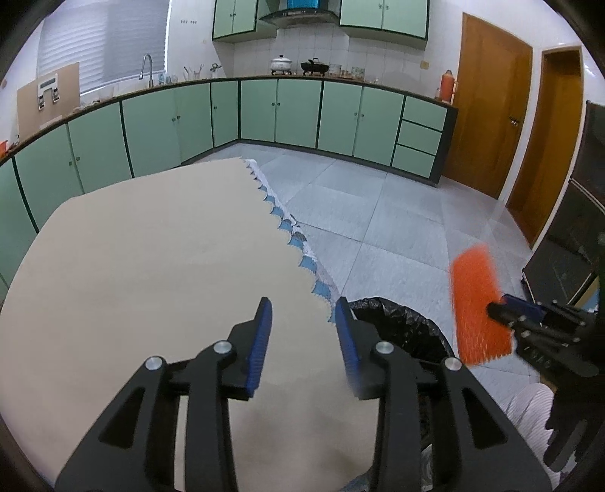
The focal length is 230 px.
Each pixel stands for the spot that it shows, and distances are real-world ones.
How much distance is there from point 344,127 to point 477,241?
1.433 meters

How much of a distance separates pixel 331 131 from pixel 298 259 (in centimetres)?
199.8

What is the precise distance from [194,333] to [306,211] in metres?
1.158

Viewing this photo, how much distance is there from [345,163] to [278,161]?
1.969 ft

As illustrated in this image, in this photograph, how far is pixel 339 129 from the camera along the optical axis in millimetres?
1881

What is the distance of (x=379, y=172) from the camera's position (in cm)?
187.6

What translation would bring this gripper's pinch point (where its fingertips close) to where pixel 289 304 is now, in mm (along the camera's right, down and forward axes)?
(-14, 16, 76)

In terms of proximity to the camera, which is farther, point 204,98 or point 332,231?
point 204,98

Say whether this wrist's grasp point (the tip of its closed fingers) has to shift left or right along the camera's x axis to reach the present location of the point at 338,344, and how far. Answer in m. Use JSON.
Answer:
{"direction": "right", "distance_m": 0.027}

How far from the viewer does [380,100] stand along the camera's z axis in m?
1.567

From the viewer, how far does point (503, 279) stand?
0.963m

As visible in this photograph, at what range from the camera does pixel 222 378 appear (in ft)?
0.208

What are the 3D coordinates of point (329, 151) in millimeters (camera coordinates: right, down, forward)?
(234, -906, 2047)

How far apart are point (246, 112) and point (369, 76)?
1323 mm

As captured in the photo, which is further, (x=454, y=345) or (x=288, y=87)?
(x=288, y=87)

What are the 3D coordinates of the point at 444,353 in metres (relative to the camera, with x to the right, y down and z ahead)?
(0.287, 0.215, 0.378)

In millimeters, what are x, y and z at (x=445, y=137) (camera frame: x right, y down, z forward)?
(1167, -912, 1508)

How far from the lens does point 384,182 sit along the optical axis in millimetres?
1716

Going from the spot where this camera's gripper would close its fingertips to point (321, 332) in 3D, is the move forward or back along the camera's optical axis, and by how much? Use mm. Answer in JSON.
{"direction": "forward", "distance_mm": 57}

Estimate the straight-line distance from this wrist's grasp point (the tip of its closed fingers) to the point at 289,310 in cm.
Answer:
7.6

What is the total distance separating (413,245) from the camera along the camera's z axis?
44.44 inches

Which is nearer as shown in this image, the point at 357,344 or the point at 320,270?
the point at 357,344

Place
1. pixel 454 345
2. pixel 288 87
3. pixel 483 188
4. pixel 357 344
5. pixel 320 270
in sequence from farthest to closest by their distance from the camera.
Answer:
pixel 483 188, pixel 288 87, pixel 454 345, pixel 320 270, pixel 357 344

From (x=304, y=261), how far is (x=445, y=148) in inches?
77.19

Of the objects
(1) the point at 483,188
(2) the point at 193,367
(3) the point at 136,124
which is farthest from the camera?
(1) the point at 483,188

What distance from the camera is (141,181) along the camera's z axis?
403 mm

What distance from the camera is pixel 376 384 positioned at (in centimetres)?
6.3
